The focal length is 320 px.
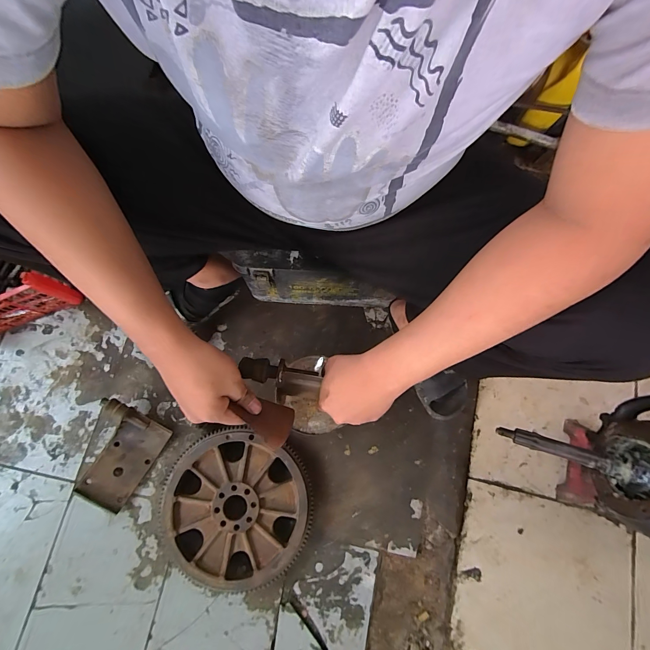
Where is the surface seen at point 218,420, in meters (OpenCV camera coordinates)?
(-0.118, 0.106, 0.351)

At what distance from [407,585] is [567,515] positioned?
0.398 metres

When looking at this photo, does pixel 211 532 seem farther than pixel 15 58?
Yes

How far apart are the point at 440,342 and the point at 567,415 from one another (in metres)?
0.672

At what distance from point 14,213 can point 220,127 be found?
19.4 centimetres

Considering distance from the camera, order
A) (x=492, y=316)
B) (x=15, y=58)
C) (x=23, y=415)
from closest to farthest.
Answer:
(x=15, y=58)
(x=492, y=316)
(x=23, y=415)

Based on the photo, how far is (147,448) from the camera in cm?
70.0

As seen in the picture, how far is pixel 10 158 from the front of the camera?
259 mm

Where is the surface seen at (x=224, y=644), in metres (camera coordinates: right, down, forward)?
(-0.198, 0.627, 0.618)

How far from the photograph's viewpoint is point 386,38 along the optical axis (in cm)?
16.9

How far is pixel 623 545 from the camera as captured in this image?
0.695 metres

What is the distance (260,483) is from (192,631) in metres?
0.301

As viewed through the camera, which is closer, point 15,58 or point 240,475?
point 15,58

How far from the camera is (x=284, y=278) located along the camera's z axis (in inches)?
25.87

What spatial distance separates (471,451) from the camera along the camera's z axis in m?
0.744

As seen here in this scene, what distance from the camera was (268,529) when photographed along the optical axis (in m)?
0.649

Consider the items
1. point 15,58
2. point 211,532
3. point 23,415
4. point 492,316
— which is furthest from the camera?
point 23,415

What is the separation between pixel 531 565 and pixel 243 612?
617 mm

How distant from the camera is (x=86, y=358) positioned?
75.2 cm

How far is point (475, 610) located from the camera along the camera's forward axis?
654mm

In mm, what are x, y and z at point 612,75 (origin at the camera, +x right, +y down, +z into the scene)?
(165, -143, 181)

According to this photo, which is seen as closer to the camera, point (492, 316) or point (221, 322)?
point (492, 316)

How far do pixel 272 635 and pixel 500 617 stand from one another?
469mm
